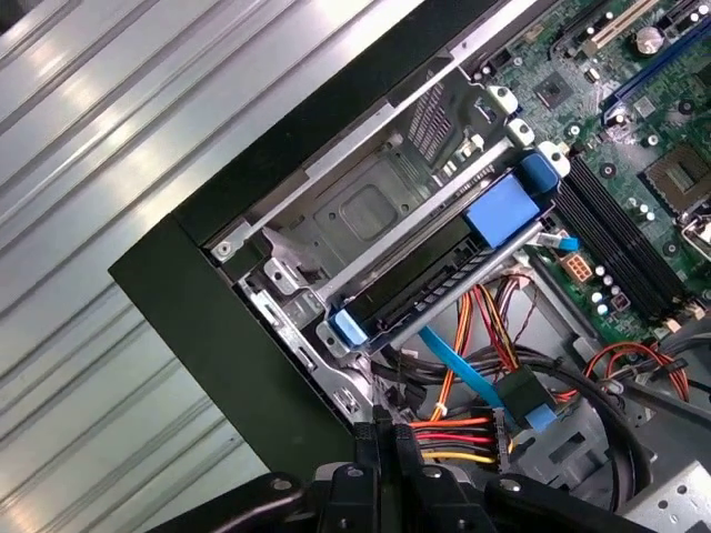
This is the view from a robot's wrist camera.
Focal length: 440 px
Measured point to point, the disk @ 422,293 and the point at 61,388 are 33 centimetres apart.
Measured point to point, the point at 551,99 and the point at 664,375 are 21 centimetres apart.
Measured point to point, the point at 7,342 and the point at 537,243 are 42 centimetres apart.
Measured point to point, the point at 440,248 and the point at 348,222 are 16 centimetres apart.
